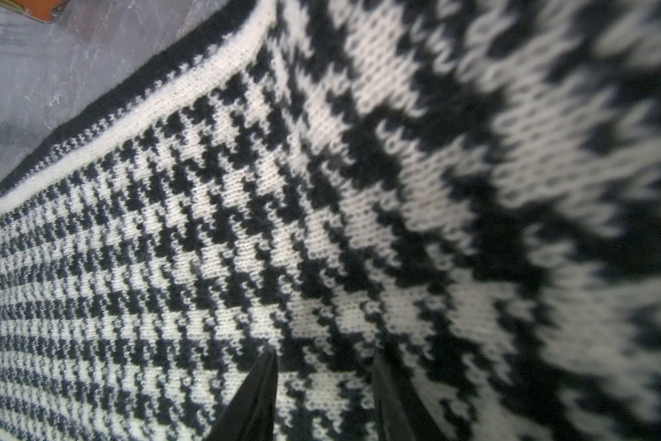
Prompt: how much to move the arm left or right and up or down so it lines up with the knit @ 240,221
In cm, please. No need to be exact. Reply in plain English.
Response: 4 cm to the left and 3 cm up in the gripper's frame.

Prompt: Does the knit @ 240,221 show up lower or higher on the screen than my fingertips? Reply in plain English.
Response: The knit @ 240,221 is higher in the camera image.

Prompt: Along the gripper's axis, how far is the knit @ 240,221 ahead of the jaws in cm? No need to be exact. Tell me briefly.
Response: Around 4 cm to go.

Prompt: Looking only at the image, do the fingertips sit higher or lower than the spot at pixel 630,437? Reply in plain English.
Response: The fingertips are higher in the image.

